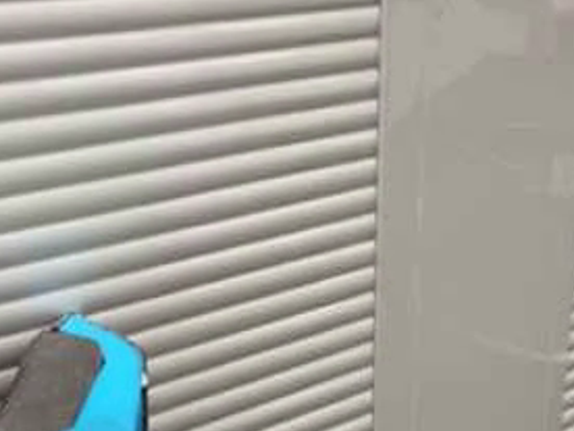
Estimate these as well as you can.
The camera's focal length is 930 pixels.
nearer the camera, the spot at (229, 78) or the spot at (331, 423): spot at (229, 78)
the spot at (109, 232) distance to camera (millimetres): 147
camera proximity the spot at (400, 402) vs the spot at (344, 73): spot at (344, 73)
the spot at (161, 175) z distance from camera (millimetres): 151
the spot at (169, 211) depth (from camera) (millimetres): 153
